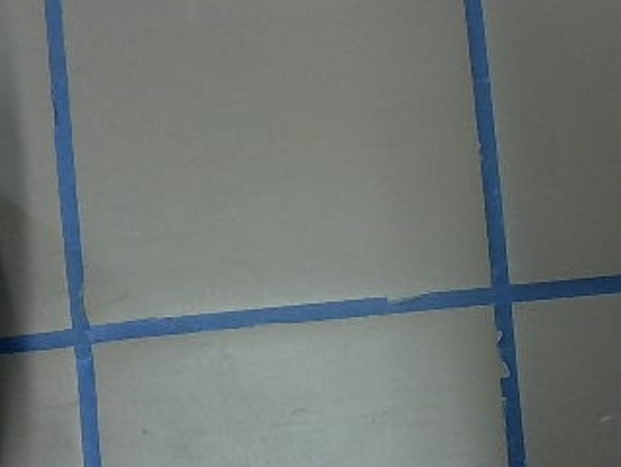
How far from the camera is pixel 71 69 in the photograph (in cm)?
52.1

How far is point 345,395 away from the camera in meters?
0.507

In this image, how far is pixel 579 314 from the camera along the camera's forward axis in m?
0.489

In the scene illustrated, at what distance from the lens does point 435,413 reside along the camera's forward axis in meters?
0.501

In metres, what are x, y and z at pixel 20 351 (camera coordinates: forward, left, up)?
(0.530, 0.162, -0.066)

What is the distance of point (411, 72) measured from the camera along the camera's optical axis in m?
0.496

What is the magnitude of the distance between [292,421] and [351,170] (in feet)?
0.471

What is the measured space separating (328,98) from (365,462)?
7.99 inches

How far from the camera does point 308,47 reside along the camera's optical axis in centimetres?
50.3

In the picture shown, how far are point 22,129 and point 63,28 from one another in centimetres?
6.1

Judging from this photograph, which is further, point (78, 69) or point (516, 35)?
point (78, 69)

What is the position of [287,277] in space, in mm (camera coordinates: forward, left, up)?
(509, 13, -24)

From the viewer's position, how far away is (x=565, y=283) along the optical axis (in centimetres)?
48.9

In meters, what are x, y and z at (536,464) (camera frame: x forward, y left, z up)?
(0.495, -0.125, -0.128)

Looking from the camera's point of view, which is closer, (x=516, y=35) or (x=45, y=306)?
(x=516, y=35)

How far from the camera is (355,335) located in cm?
50.5

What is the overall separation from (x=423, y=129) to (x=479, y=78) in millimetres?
41

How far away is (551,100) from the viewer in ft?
1.597

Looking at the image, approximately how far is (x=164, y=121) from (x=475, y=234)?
183 millimetres

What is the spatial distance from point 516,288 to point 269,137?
16.0cm
